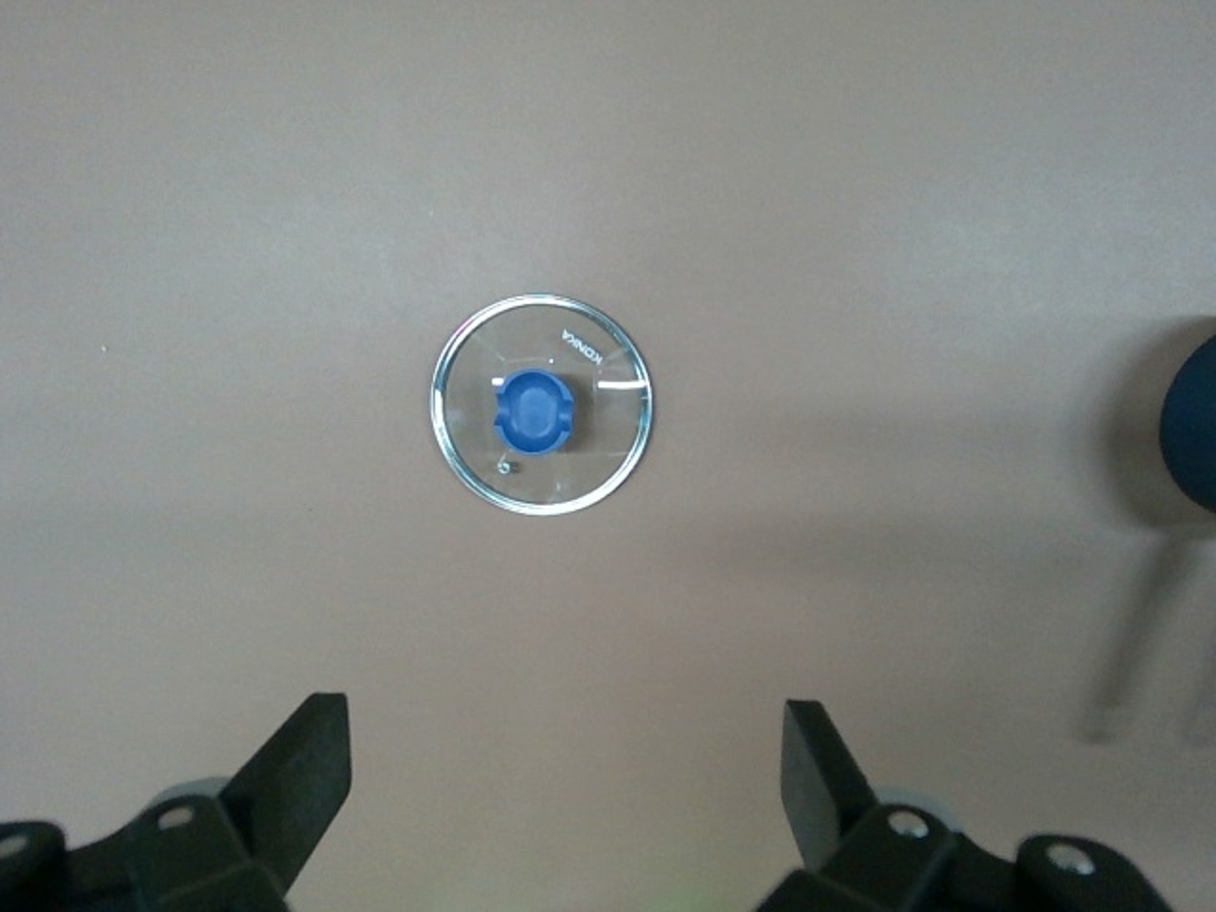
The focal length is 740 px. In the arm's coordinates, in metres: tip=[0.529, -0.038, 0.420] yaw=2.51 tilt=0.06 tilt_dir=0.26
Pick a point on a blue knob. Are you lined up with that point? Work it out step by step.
Blue knob: pixel (534, 422)
Going straight down, the gripper lands at: (622, 469)
Error right in the picture ~ -0.061 m
Error up in the picture ~ 0.042 m
Picture right, in the arm's axes = (cos(yaw), sin(yaw)) = (cos(2.51), sin(2.51)) = (-0.807, 0.590)
Picture up, in the arm's axes = (-sin(yaw), cos(yaw)) = (-0.590, -0.807)
Move = error right * picture right + error up * picture up = -0.061 * (-0.807, 0.590) + 0.042 * (-0.590, -0.807) = (0.024, -0.070) m
Goal = tip + move = (0.529, -0.038) + (0.024, -0.070) = (0.553, -0.108) m
Distance to move = sqrt(0.024**2 + (-0.070)**2) = 0.074 m
Lined up (within 0.02 m)? 0.074 >= 0.02, so no
